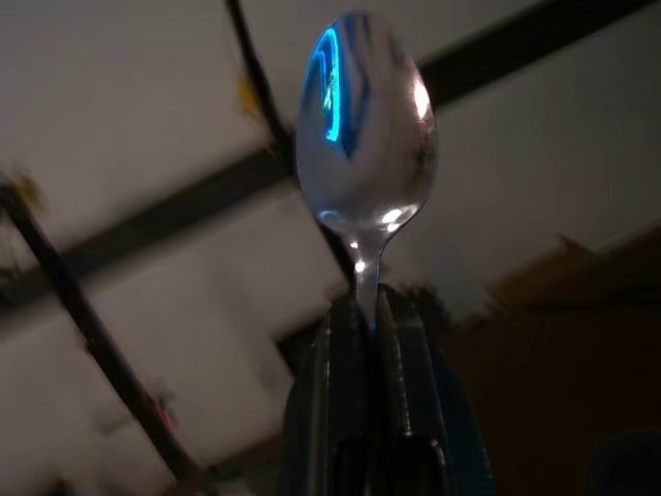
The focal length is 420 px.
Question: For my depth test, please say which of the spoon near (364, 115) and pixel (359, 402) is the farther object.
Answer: the spoon near (364, 115)

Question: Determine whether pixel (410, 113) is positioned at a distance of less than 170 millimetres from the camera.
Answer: yes

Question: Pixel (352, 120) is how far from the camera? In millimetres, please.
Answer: 118 millimetres

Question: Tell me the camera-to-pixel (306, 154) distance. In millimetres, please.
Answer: 131 millimetres

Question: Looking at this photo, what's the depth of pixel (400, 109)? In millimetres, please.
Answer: 115 millimetres

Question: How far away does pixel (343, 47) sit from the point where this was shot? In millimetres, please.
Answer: 119 millimetres

